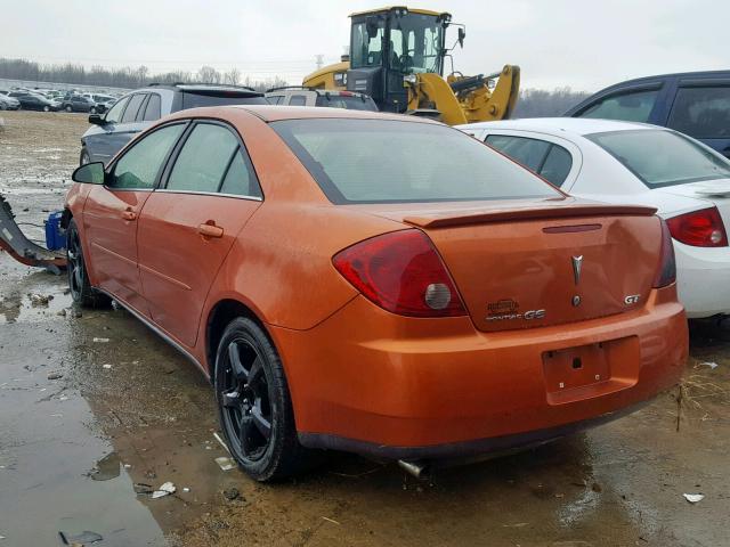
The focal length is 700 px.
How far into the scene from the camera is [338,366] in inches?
95.5

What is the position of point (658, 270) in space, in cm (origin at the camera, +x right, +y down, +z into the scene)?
(122, -1, 289)

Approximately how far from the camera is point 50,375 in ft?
13.6

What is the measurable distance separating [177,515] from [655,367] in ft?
6.38

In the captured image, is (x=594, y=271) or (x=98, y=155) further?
(x=98, y=155)

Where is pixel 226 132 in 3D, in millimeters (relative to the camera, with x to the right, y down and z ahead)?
(-699, -711, 3521)

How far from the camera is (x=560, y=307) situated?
8.25 feet

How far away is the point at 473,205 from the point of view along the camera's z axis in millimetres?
2789

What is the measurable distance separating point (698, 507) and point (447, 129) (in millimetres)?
2165

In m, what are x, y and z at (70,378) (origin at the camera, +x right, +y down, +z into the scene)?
(-1.73, 0.62, 4.10)

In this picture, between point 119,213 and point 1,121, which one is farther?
point 1,121

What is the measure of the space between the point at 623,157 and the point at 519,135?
35.4 inches

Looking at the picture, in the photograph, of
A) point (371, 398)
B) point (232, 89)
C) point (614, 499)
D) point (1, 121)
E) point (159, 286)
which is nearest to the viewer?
point (371, 398)

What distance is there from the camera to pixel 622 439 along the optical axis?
11.4 ft

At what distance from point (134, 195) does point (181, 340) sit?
1126mm

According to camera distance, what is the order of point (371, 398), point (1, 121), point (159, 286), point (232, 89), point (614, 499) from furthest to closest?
point (1, 121), point (232, 89), point (159, 286), point (614, 499), point (371, 398)

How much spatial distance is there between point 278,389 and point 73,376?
2001 millimetres

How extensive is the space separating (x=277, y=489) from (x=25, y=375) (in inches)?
81.3

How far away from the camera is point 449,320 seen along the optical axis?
7.70 ft

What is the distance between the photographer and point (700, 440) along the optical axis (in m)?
3.47

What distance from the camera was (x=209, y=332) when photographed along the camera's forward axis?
327 cm

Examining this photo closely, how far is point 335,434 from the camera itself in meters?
2.52

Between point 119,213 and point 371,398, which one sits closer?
point 371,398
